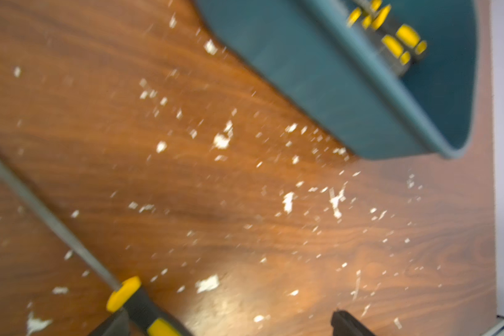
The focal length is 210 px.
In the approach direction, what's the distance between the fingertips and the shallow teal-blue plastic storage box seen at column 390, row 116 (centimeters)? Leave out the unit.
7.5
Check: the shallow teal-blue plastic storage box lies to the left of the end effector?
No
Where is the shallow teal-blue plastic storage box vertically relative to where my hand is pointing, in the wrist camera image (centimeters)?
up: 7.2
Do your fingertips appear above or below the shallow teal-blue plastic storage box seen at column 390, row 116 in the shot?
Below
